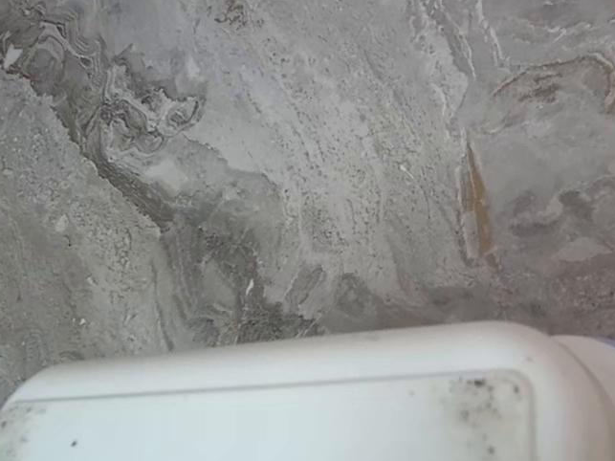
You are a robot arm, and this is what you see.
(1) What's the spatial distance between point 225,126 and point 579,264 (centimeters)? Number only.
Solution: 21.0
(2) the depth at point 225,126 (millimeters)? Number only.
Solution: 363
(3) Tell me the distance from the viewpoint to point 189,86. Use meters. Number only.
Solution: 0.395
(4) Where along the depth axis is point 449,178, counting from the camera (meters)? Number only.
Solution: 0.265
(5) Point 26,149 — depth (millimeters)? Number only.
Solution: 471
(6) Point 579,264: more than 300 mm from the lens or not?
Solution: Nope
